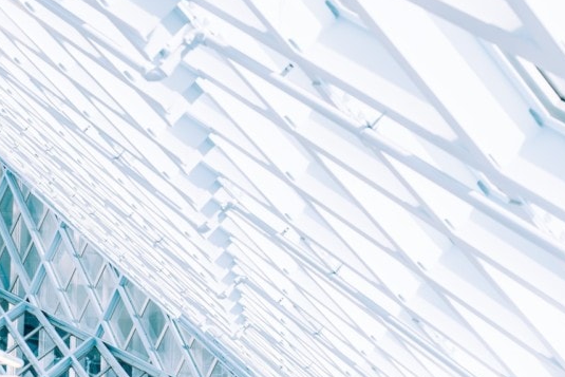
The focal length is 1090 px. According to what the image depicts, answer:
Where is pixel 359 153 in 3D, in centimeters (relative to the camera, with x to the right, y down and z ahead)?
(34, -15, 486)

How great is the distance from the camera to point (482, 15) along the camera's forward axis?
2.67 meters

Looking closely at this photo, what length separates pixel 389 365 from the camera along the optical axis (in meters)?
8.79

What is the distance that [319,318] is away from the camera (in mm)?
8966

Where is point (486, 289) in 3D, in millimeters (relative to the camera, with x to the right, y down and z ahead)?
(1034, 517, 5550)

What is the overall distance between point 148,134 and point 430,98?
3328 mm

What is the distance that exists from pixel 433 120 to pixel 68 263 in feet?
76.8

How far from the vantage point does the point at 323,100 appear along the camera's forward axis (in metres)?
4.14

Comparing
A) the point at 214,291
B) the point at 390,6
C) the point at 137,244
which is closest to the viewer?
the point at 390,6

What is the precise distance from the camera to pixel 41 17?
615 centimetres

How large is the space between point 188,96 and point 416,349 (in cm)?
278

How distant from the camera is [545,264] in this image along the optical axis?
4.64 metres

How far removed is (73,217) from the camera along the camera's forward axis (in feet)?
73.3

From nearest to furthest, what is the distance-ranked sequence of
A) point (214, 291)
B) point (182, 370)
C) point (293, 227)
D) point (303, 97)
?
point (303, 97)
point (293, 227)
point (214, 291)
point (182, 370)

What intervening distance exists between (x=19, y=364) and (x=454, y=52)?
407 cm

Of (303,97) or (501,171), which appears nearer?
(501,171)

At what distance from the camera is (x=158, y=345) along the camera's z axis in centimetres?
2555

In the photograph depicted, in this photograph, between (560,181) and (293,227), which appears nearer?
(560,181)

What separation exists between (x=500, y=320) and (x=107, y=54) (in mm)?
2398

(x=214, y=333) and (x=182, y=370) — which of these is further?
(x=182, y=370)

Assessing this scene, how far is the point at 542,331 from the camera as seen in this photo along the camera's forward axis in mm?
4990

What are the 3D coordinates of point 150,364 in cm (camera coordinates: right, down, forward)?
(-312, 416, 2540)

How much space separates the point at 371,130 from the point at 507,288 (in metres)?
1.28
